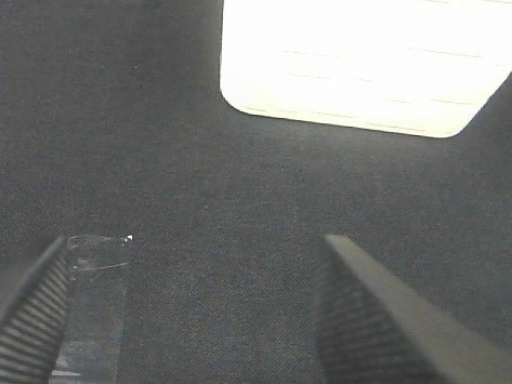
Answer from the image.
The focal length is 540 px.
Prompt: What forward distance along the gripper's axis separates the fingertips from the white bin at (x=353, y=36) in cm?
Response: 27.7 centimeters

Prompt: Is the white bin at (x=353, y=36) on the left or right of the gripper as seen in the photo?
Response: right

